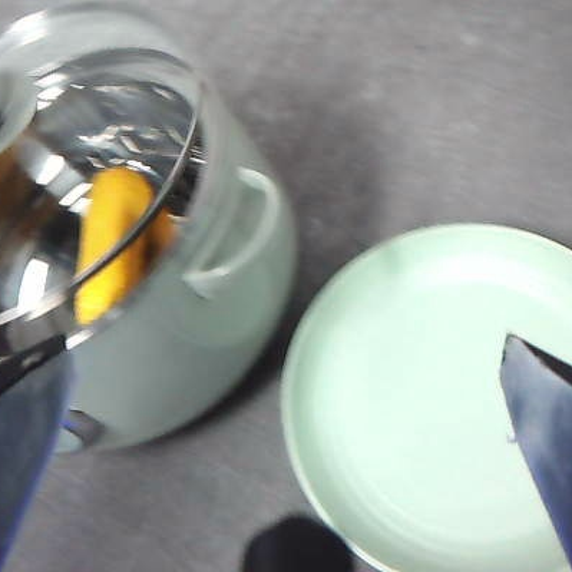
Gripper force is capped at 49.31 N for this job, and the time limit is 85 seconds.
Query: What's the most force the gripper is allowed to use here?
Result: The gripper may use at most 49.31 N.
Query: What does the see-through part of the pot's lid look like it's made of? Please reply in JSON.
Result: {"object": "pot lid", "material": "glass"}
Query: Need to align with the plate at 463,370: what's my horizontal and vertical correction? A rough figure will do.
Result: right by 0.10 m; down by 0.14 m
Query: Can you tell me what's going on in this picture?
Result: A pale green plate sits on a grey surface beside a greenish pot with a clear lid and something yellow showing at it, while gripper fingers reach in from both sides.
Query: How much approach distance remains between the fingertips and the steamer at 205,316? A rough figure will do.
Result: around 0.20 m
Query: Quick one: lateral offset from the jaws to the steamer at 205,316? A rough figure will do.
Result: left by 0.04 m
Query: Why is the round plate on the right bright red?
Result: It's pale green, not red.
